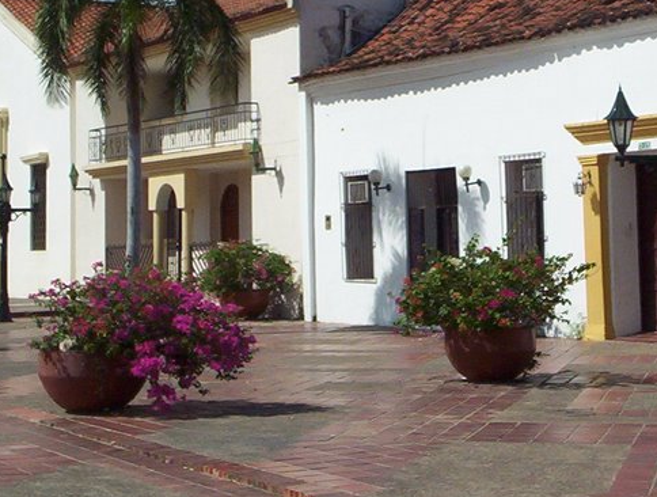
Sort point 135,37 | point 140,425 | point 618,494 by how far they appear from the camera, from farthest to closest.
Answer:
point 135,37
point 140,425
point 618,494

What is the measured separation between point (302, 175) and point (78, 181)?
376 inches

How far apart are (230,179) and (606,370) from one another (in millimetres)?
15424

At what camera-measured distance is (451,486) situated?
27.5 ft

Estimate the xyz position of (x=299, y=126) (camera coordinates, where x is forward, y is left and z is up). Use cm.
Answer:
(2370, 50, 210)

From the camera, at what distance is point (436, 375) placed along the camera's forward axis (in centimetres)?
1439

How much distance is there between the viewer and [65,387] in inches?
468

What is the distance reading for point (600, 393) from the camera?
40.8 ft

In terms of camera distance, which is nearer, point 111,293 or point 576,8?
point 111,293

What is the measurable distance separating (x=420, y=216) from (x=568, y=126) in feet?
13.2

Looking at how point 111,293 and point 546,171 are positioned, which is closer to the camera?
point 111,293

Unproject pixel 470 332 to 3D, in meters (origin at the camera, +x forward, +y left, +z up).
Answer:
(12.92, -1.34, -0.79)

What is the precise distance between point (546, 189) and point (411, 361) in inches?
147

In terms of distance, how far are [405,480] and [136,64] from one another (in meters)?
16.6

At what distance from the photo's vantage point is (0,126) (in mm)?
35282

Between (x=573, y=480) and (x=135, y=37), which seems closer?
(x=573, y=480)

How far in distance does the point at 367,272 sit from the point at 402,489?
562 inches

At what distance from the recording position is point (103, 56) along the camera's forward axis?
24406mm

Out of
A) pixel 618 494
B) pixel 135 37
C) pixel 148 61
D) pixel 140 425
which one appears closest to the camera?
pixel 618 494

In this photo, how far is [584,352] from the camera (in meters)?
16.2

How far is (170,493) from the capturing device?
8.57 meters

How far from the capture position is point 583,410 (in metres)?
11.4

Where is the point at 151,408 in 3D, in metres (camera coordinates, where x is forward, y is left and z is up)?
(12.43, 1.55, -1.40)
